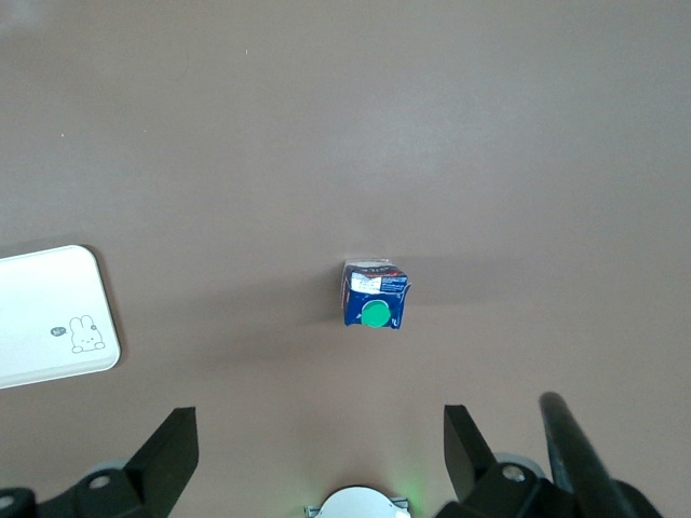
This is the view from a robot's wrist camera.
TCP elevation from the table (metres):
0.522
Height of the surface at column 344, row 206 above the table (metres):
0.000
